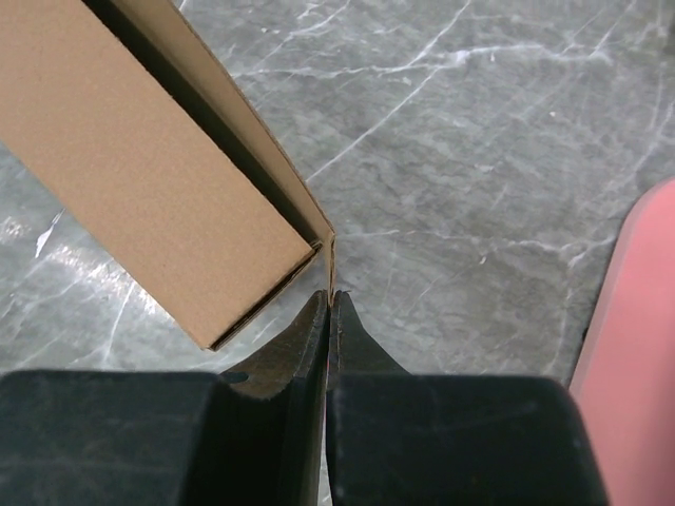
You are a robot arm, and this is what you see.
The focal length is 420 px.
Prompt: does the spot at x=172, y=254 sit further than 30 centimetres away from the lens
Write 1 for yes and 0 for no.
Response: 0

Prompt: depth of the spot at x=114, y=104
Give it in cm. Digits only.
Response: 15.9

Prompt: Now determine: the spot at x=404, y=209 or the spot at x=145, y=260, which is farther from the camera?
Response: spot at x=404, y=209

